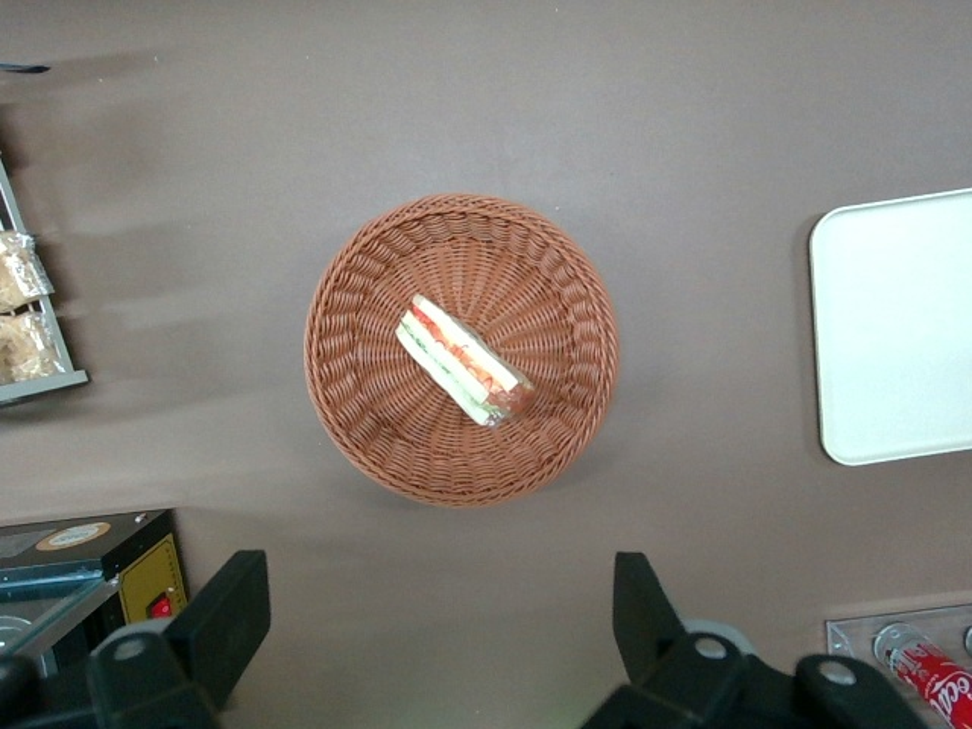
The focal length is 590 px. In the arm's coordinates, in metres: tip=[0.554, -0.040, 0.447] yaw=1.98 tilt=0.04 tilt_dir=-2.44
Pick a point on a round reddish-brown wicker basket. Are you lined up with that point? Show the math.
Round reddish-brown wicker basket: at (483, 257)
Spot straight below the gripper: (478, 387)
Gap right in the picture ~ 0.003 m
Gap up in the picture ~ 0.113 m
Picture right, in the arm's axes = (cos(yaw), sin(yaw)) = (cos(1.98), sin(1.98)) = (-0.398, 0.917)
Picture up, in the arm's axes = (-sin(yaw), cos(yaw)) = (-0.917, -0.398)
Move = gap right * picture right + gap up * picture up = 0.003 * (-0.398, 0.917) + 0.113 * (-0.917, -0.398) = (-0.105, -0.042) m
New position = tip + move = (0.554, -0.040) + (-0.105, -0.042) = (0.449, -0.082) m
Distance to move = sqrt((-0.105)**2 + (-0.042)**2) = 0.113 m
Lined up (within 0.02 m)? 0.113 >= 0.02, so no
